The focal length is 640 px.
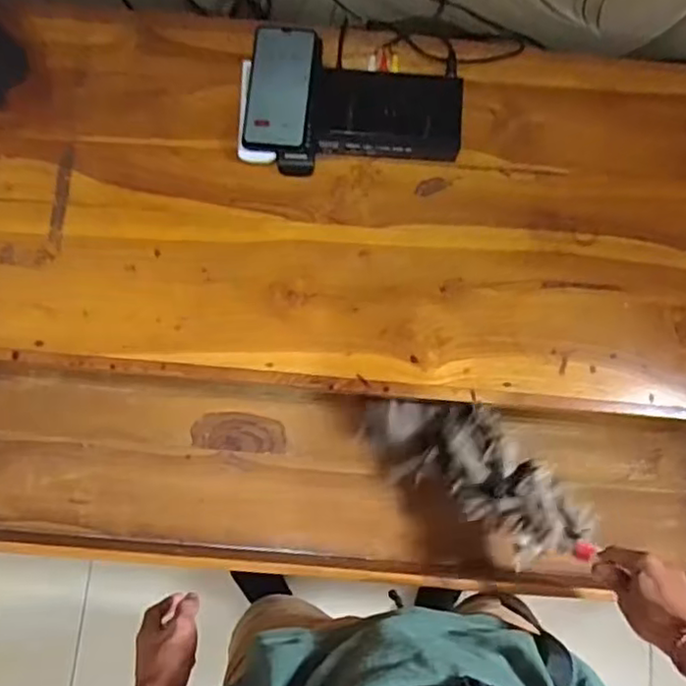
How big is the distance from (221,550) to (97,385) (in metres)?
0.270

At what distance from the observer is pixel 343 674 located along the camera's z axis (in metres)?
0.451

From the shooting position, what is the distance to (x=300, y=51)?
758mm

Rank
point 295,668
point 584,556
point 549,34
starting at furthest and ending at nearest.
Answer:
point 549,34 > point 584,556 > point 295,668

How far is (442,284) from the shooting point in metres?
0.754

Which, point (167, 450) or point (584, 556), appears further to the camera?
point (167, 450)

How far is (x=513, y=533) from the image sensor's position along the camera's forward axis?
2.336ft

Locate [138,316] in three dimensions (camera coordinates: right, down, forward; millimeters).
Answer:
(-238, -30, 744)

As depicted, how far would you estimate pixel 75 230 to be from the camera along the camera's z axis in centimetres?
76.4

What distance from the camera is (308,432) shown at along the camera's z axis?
0.847 meters

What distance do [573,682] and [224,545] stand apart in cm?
47.7

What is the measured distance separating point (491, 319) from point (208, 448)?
0.400 meters

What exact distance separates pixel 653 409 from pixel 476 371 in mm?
205

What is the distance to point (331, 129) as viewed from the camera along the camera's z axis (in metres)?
0.758

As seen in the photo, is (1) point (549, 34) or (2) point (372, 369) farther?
(1) point (549, 34)

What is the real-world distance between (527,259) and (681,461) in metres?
0.357

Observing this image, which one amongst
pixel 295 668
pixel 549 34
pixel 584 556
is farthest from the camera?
pixel 549 34

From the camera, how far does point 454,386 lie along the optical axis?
29.25 inches

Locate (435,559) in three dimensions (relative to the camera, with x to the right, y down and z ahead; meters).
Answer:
(0.119, 0.278, 0.822)

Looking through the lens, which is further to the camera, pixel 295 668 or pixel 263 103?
pixel 263 103

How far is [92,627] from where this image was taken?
1.381 m

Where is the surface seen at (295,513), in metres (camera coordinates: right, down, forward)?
(-0.063, 0.224, 0.840)

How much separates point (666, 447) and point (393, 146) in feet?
1.755
